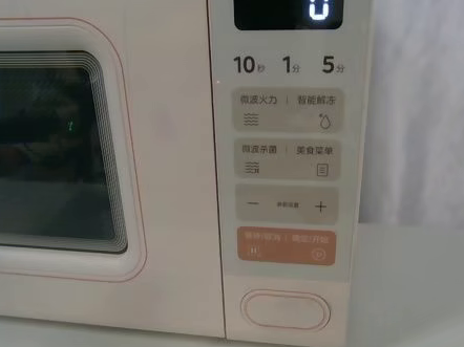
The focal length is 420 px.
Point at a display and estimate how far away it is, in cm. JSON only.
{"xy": [290, 1], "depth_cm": 19.4}
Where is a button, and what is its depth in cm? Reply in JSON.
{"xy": [285, 311], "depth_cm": 26.6}
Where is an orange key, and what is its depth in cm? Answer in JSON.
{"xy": [287, 246], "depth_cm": 24.6}
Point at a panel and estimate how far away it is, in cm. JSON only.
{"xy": [287, 154], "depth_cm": 22.4}
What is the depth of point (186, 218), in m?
0.250
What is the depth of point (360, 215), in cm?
56.5
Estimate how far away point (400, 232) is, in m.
0.472
